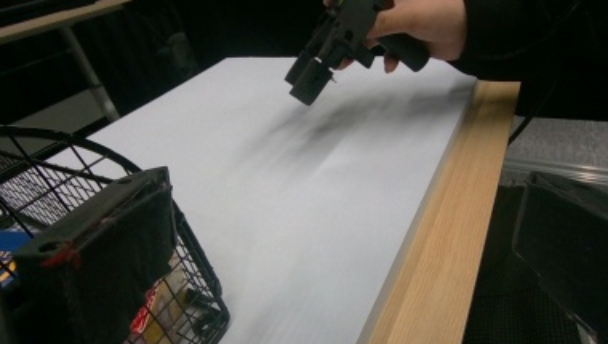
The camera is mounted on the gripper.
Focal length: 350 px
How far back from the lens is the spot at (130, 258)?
73 millimeters.
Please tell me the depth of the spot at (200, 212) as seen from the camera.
324 millimeters.
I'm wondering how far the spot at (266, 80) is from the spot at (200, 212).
328 millimeters.
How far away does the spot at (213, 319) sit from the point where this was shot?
219 millimeters.
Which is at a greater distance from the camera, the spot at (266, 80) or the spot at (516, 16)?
The spot at (266, 80).
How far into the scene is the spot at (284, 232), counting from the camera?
279 millimeters.
